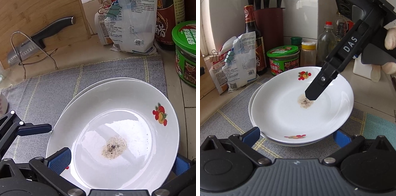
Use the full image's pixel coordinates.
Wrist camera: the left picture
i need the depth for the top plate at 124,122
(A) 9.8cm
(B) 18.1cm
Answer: B
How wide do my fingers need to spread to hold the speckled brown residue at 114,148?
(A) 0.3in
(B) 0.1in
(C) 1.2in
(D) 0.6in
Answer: C
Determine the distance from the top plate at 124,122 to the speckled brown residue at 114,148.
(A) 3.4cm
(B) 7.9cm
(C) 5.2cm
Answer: A
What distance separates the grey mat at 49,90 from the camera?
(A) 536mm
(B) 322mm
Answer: B
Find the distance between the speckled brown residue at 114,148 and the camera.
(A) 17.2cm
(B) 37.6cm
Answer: A
